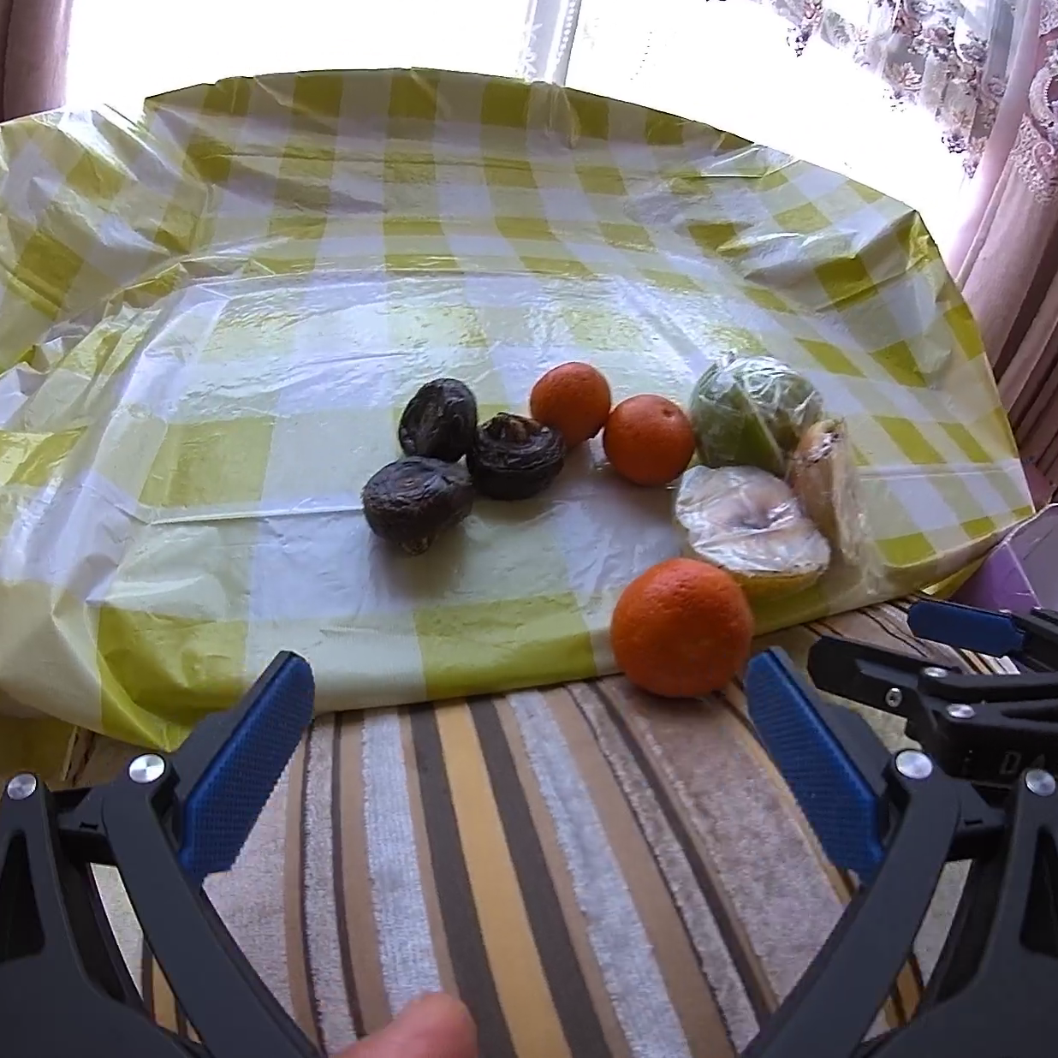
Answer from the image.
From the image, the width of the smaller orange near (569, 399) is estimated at 33 millimeters.
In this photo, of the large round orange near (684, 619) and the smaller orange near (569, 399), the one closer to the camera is the large round orange.
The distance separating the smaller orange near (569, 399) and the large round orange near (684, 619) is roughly 111 millimeters.
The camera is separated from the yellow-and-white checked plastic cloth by 276 millimeters.
